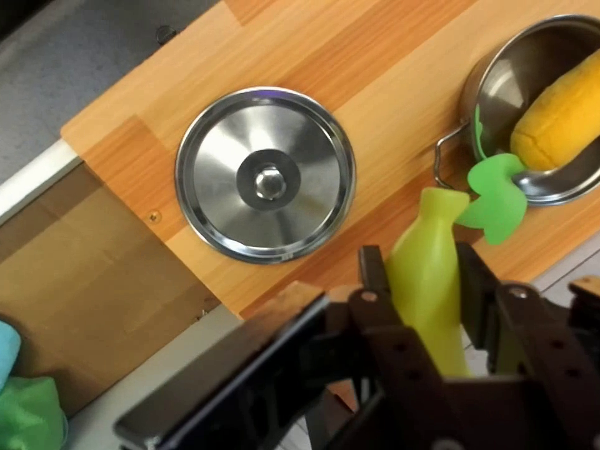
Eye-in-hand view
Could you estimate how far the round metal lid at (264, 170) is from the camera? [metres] 0.251 metres
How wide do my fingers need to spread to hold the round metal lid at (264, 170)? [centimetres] 9.7 centimetres
